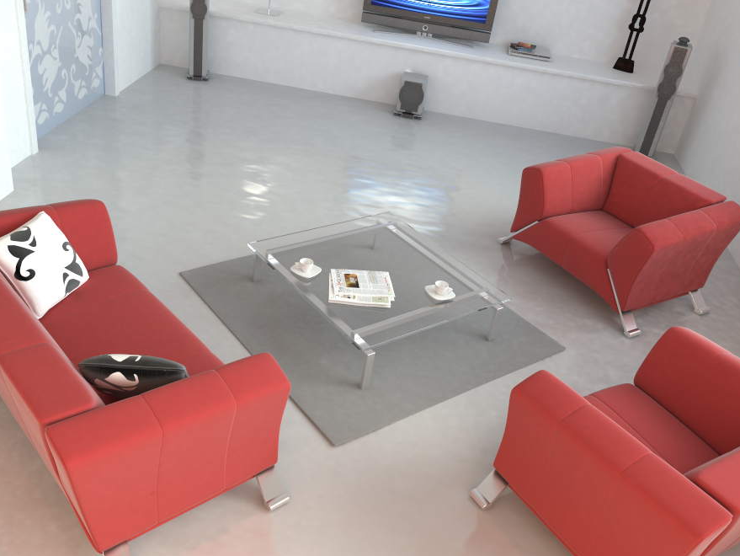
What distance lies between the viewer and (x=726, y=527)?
265cm

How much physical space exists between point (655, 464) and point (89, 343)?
240 centimetres

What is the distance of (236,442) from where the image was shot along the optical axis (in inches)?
116

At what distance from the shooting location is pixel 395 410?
3.81m

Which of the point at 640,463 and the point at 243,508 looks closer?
the point at 640,463

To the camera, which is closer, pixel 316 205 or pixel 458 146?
pixel 316 205

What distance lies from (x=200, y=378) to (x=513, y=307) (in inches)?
102

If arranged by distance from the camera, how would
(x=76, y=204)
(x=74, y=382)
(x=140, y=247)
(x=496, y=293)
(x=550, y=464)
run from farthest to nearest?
(x=140, y=247) → (x=496, y=293) → (x=76, y=204) → (x=550, y=464) → (x=74, y=382)

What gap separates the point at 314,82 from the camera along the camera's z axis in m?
7.91

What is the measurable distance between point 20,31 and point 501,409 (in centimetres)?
421

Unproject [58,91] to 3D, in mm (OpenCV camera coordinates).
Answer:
(-2592, -1551, 6146)

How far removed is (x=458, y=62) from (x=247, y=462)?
18.4ft

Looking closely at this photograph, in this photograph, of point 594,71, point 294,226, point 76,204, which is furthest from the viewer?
point 594,71

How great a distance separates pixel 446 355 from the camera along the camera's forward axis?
4.28 m

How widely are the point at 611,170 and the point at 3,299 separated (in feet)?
13.5

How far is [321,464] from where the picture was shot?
3430 millimetres

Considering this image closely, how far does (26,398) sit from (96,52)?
5036 millimetres

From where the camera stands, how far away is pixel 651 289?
4755 mm

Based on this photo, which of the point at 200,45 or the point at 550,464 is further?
the point at 200,45

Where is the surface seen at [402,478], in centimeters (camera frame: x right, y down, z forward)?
(15, 92, 343)

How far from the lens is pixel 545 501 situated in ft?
10.3

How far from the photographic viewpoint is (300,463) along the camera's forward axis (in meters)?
3.41

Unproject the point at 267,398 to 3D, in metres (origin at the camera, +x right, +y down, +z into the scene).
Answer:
(-0.40, 0.46, 2.87)
